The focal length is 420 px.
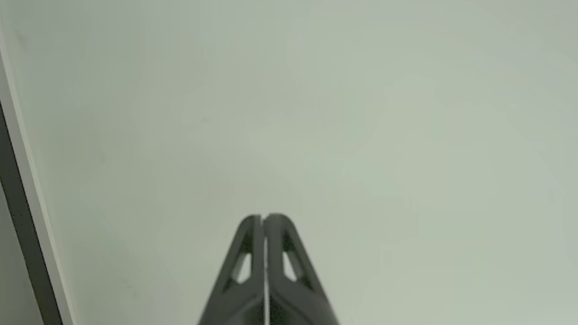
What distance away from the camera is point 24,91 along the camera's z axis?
652mm

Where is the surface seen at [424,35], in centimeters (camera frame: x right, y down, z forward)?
(20.0, -18.7, 64.4)

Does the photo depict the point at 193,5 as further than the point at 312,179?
No

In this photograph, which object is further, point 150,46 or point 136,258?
point 136,258

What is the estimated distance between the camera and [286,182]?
2.389 feet

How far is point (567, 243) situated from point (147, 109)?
791 millimetres

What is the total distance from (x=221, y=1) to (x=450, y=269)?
2.066 ft

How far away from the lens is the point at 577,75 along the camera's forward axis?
669 mm

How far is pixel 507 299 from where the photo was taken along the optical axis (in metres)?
0.834

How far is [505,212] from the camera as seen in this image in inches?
29.89

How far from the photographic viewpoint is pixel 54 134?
68.2cm

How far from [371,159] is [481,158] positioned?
0.601ft

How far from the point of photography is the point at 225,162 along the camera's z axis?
28.00 inches

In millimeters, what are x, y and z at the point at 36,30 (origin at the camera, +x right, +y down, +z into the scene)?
(-387, -204, 617)

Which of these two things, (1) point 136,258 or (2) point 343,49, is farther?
(1) point 136,258

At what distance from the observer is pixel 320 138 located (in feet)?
2.299

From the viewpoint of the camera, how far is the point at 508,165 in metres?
0.725

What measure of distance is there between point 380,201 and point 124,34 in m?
0.504

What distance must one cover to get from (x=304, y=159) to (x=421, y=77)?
22.2 centimetres

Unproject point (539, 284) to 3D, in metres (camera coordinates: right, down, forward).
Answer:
(0.488, 0.239, 0.819)

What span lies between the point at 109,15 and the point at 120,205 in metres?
0.324
